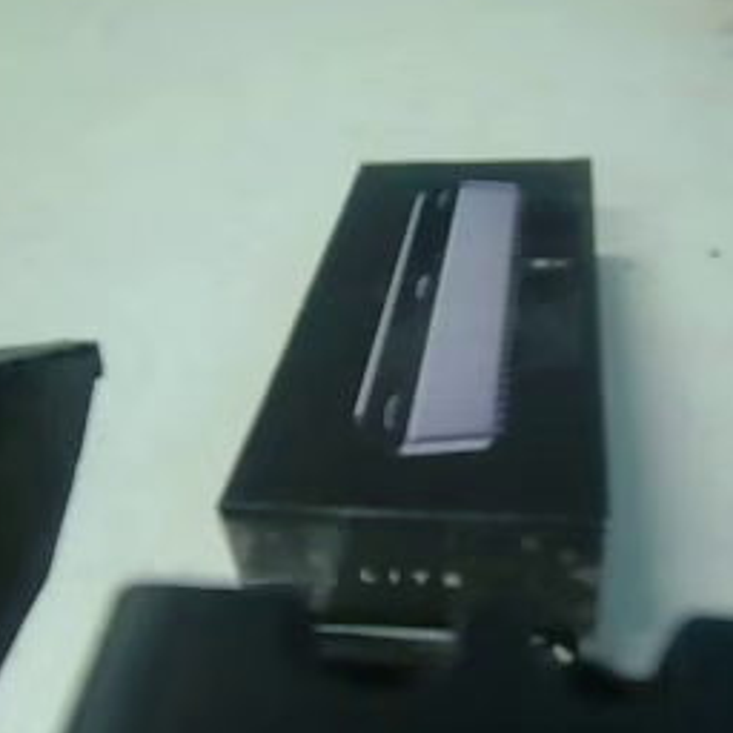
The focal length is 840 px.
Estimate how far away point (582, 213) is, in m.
0.174
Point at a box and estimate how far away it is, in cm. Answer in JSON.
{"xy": [422, 482], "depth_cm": 12.2}
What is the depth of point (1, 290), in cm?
22.3
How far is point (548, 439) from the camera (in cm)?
12.6
